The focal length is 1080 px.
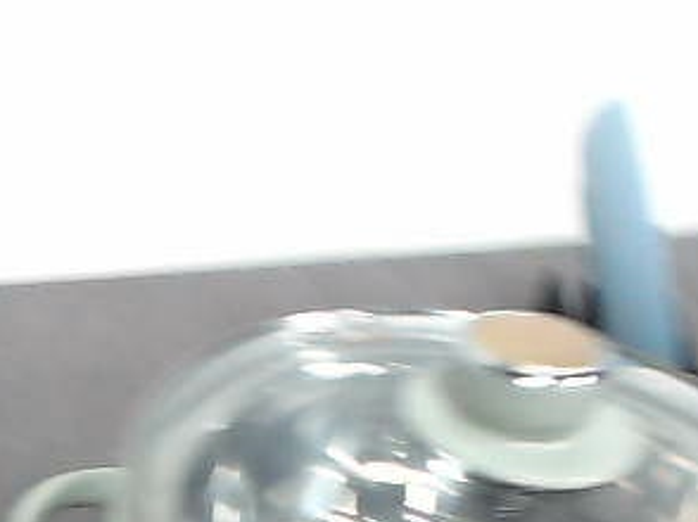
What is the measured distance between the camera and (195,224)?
80.1 centimetres

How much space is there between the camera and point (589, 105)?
35.52 inches

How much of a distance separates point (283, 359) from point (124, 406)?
246 millimetres

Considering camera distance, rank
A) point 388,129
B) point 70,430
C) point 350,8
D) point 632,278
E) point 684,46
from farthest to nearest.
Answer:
point 684,46 > point 388,129 > point 350,8 > point 70,430 > point 632,278

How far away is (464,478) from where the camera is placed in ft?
1.08

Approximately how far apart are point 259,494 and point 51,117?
403mm

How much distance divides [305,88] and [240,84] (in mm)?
50

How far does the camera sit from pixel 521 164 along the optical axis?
0.90 m

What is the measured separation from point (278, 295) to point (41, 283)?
173 mm

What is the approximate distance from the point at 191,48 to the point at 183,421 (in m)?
0.42

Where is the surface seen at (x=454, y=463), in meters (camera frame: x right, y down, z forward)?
(0.031, 0.061, 0.323)

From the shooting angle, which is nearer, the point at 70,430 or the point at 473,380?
the point at 473,380

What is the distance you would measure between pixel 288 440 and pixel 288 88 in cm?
42.2

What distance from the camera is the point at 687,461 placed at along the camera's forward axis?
16.88 inches

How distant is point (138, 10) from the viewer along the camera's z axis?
711 millimetres

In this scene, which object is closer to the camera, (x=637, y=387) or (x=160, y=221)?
(x=637, y=387)

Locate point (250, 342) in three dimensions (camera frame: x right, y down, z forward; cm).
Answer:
(-3.8, 3.2, 41.6)

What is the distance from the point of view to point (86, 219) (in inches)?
29.97

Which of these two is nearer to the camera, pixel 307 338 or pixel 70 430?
pixel 307 338

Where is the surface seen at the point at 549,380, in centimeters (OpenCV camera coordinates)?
(5.8, 3.5, 31.9)

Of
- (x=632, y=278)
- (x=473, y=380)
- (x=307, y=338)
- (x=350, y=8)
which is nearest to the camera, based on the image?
(x=473, y=380)

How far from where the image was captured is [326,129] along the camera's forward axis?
31.91 inches

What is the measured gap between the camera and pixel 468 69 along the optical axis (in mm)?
839
